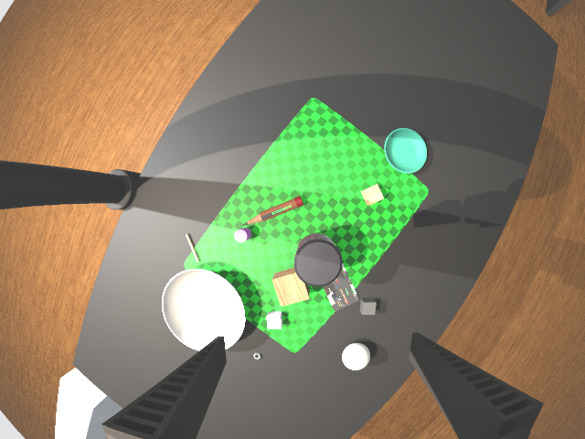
farther from viewpoint the can at pixel (317,261) vs the block at pixel (290,287)	The block.
viewer distance to the cylinder at pixel (242,234)	490 mm.
the card at pixel (341,291) z distance from camera	525 mm.
the spot at (176,285) camera depth	513 mm.
